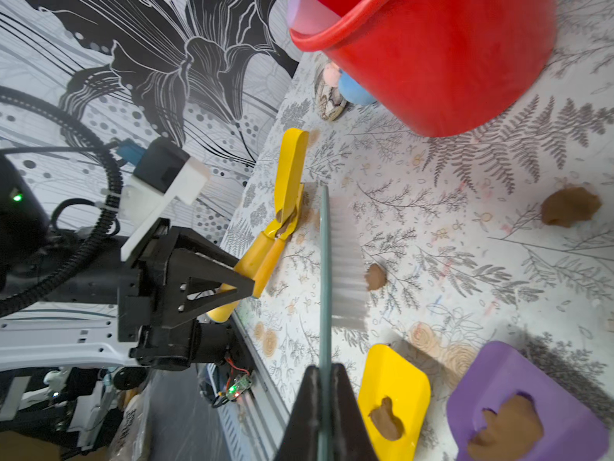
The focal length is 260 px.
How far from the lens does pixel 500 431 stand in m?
0.173

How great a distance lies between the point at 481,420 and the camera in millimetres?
189

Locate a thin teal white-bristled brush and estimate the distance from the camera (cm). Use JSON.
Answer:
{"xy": [345, 255], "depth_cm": 12.0}

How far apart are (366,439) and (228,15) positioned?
78.9 centimetres

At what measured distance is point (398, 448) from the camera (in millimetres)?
224

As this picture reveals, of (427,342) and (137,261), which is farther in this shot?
(427,342)

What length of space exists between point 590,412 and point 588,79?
23.6 cm

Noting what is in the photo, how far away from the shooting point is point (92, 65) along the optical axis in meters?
0.542

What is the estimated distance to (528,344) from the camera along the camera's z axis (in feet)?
0.605

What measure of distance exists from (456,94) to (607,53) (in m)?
0.118

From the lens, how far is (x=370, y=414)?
25.2 cm

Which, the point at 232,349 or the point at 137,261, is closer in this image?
the point at 137,261

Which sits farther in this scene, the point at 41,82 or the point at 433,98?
the point at 41,82

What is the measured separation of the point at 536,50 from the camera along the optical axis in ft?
0.682

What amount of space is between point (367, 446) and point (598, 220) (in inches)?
9.25

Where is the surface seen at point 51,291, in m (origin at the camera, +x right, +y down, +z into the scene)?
(-0.189, 0.042, 0.208)

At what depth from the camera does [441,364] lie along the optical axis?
226 millimetres

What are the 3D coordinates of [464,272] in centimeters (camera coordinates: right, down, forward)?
(14.8, 3.6, 23.3)
